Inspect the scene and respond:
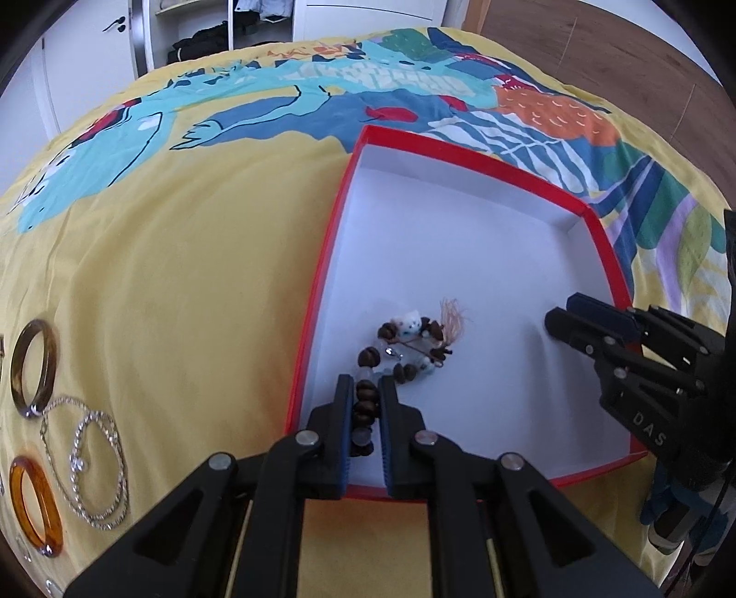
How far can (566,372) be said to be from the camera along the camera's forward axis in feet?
0.450

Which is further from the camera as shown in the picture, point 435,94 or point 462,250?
point 435,94

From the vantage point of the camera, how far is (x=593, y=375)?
0.138m

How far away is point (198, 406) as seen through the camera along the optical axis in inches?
4.21

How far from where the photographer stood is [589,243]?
0.165 metres

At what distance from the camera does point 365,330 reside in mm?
137

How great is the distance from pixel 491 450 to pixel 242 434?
11.4 cm

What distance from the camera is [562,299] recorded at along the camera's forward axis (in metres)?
0.163

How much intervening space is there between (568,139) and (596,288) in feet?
1.077

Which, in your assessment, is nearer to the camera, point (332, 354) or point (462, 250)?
point (332, 354)

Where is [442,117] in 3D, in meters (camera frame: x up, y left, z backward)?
(0.243, -0.098, -0.286)

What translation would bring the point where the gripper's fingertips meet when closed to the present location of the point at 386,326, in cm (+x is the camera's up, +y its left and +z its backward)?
(2.7, -1.1, -0.4)

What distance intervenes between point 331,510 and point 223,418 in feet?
0.198

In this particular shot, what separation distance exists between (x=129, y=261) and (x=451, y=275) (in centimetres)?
21.0

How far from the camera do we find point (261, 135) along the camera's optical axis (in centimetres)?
21.8

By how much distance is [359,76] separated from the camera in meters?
0.354

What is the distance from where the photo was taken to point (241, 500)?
0.060 m

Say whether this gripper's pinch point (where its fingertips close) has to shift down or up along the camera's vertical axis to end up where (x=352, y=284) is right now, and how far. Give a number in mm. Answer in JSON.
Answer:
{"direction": "up", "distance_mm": 48}

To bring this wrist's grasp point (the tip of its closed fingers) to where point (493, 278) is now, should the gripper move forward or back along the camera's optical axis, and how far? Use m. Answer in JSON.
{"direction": "forward", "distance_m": 0.033}

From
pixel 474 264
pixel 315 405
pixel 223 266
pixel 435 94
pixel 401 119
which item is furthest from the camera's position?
pixel 435 94

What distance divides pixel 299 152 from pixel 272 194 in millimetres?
57

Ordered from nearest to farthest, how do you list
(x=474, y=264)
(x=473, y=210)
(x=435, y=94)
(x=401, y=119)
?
(x=474, y=264) → (x=473, y=210) → (x=401, y=119) → (x=435, y=94)

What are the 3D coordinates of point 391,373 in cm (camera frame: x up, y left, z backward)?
(-2.9, -1.2, -12.4)

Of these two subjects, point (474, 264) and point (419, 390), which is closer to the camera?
point (419, 390)

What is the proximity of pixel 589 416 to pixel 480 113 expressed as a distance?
416 millimetres

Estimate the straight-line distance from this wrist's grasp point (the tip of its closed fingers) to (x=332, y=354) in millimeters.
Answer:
20

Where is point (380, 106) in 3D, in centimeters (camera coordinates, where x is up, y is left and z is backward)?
(25.3, -2.0, -28.5)
